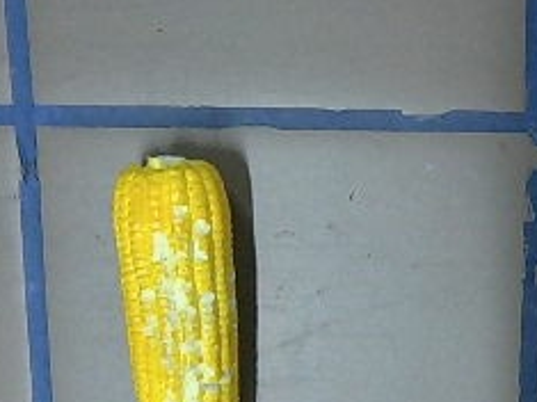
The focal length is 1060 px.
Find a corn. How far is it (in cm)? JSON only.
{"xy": [172, 211], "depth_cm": 45.2}
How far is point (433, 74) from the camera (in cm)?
48.3
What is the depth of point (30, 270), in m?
0.51
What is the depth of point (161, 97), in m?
0.49
